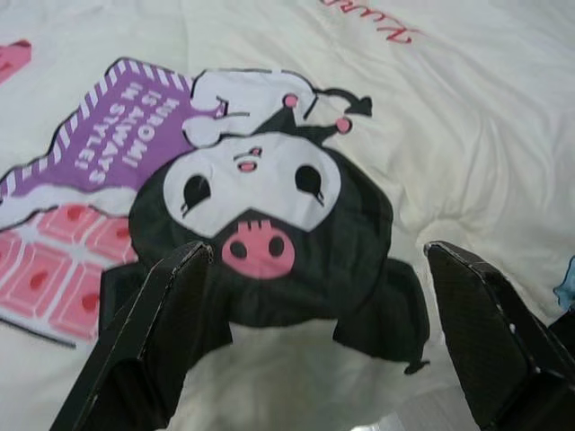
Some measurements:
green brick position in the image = No green brick visible.
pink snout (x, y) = <256, 224>
